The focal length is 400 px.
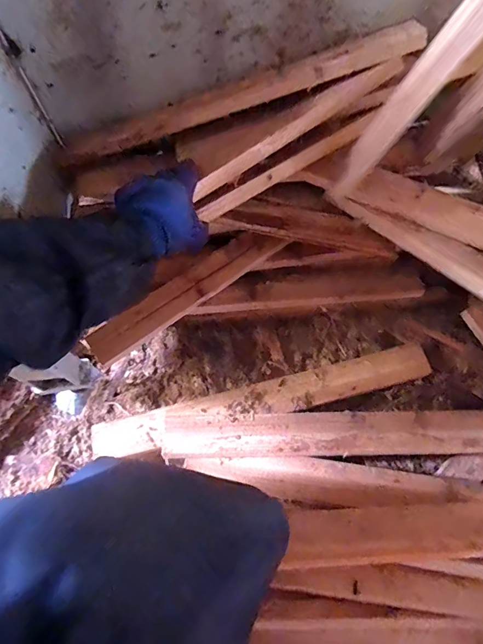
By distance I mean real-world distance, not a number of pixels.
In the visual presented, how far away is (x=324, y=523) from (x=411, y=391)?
10.12 inches

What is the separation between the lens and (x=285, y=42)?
1.620ft

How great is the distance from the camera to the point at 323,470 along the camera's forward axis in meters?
0.497

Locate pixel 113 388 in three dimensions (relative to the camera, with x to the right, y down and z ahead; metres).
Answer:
(-0.198, 0.103, 0.618)

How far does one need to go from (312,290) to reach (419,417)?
0.794 feet

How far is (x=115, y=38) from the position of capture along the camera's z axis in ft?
1.575

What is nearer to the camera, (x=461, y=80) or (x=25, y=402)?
(x=461, y=80)

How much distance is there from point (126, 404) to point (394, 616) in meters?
0.428

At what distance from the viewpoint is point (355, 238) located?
58.7cm

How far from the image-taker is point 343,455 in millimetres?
502

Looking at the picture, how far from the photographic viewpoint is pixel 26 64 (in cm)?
49.6

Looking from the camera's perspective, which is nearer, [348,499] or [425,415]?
[348,499]

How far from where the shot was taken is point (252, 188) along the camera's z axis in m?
0.503

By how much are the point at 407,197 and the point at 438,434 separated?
31.3 centimetres

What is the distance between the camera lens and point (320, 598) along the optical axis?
42.8 centimetres

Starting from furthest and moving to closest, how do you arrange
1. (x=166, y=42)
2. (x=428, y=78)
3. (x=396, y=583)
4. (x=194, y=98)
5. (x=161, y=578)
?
(x=194, y=98), (x=166, y=42), (x=396, y=583), (x=428, y=78), (x=161, y=578)

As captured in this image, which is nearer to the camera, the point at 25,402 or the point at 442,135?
the point at 442,135

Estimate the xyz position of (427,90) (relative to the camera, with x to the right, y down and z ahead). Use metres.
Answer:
(0.179, -0.223, 0.384)

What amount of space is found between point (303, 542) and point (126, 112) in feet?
1.950

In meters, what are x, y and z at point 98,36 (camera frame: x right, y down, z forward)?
(-0.171, -0.341, 0.476)

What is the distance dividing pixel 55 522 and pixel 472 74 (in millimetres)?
659

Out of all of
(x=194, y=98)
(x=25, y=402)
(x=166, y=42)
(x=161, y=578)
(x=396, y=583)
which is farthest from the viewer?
(x=25, y=402)

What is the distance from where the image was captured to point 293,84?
49.4 centimetres
